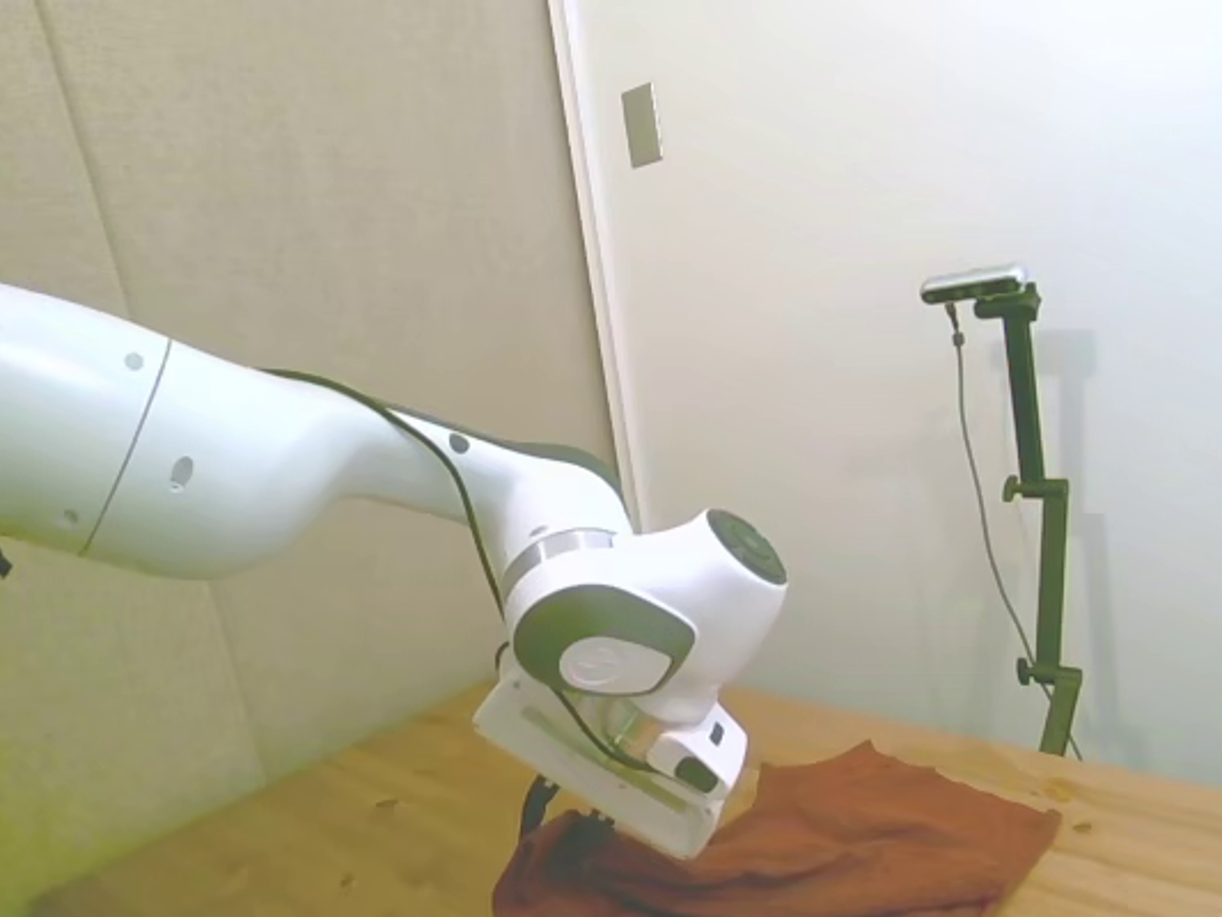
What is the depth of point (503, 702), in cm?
66.4
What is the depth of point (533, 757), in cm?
67.8
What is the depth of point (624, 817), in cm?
68.0
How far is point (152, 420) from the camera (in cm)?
38.7
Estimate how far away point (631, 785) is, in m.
0.67
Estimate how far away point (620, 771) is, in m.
0.67
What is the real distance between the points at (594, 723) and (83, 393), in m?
0.36
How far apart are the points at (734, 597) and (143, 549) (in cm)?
31.4
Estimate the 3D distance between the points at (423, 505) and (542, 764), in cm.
22.3
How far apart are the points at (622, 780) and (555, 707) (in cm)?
7.5
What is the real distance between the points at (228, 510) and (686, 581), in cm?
25.3
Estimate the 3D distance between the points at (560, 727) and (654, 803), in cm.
8.9
